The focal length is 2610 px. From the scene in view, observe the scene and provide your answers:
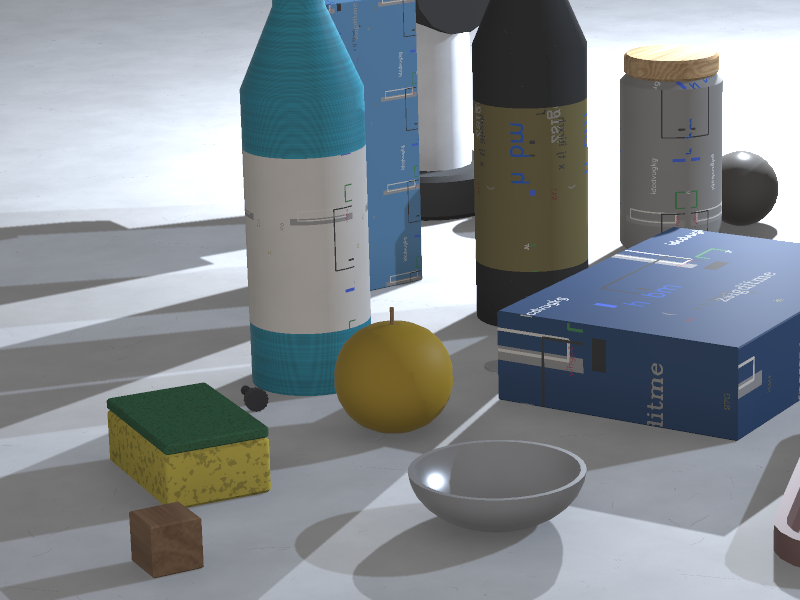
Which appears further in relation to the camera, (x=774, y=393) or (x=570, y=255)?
(x=570, y=255)

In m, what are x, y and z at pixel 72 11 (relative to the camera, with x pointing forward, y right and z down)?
(3.008, -0.378, -0.333)

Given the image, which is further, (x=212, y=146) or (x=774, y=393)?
(x=212, y=146)

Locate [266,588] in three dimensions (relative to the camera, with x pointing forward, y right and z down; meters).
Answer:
(1.311, -0.067, 0.145)

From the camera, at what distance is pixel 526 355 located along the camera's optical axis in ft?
5.160

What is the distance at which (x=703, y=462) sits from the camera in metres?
1.474

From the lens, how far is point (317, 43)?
1.565m

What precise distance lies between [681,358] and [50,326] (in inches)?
18.76

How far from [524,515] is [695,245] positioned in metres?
0.410

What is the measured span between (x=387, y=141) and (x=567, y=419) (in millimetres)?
337

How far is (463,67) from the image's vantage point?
202.4cm

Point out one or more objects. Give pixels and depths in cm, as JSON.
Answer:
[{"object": "jar", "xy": [670, 141], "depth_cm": 186.4}, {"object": "bowl", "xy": [497, 479], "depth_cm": 142.8}]

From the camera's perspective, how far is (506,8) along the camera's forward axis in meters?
1.690

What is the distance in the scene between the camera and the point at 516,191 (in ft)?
5.605

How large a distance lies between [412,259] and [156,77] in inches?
32.53

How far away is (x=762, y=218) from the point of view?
1971 millimetres

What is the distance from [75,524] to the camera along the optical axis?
140.5cm

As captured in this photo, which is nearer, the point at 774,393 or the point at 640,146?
the point at 774,393
